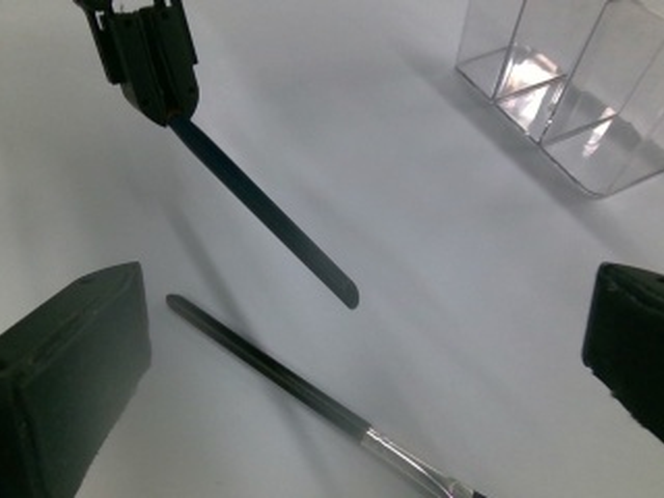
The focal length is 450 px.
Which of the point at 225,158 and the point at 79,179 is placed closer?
the point at 225,158

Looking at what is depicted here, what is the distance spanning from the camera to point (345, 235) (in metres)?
0.219

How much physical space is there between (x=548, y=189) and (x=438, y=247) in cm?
7.0

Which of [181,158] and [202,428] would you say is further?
[181,158]

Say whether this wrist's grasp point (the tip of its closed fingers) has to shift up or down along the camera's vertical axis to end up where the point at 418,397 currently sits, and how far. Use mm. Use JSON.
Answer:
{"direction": "down", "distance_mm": 51}

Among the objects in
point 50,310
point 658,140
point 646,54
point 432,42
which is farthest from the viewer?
point 432,42

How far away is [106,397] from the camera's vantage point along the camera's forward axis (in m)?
0.073

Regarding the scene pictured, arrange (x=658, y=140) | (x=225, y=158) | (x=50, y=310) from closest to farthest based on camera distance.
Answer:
(x=50, y=310) < (x=225, y=158) < (x=658, y=140)

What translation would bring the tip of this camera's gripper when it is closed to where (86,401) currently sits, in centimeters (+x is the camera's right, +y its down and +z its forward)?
(-4.3, 1.6, -4.6)

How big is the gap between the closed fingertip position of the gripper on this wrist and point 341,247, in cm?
10.2

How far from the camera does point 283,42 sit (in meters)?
0.310

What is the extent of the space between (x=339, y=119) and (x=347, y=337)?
136 millimetres

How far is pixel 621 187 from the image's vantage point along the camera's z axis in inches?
8.90

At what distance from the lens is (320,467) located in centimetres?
16.1

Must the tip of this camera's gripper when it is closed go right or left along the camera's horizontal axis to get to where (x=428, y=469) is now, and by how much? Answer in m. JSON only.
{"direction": "right", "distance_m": 0.027}

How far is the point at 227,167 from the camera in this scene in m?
0.149

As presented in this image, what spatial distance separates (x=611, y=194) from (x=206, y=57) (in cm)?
25.9

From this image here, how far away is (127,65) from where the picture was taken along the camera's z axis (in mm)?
157

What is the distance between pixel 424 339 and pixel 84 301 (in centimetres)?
14.4

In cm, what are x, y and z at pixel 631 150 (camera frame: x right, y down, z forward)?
(13.4, -4.4, 20.3)

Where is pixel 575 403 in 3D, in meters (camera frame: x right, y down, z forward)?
(0.092, 0.058, 0.171)

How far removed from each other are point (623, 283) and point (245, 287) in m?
0.154

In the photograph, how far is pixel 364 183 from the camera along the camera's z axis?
23.7cm

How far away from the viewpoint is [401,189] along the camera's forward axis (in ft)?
0.768

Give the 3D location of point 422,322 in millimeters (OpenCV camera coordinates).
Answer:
(38, 31, 192)

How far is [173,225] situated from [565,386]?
0.618 ft
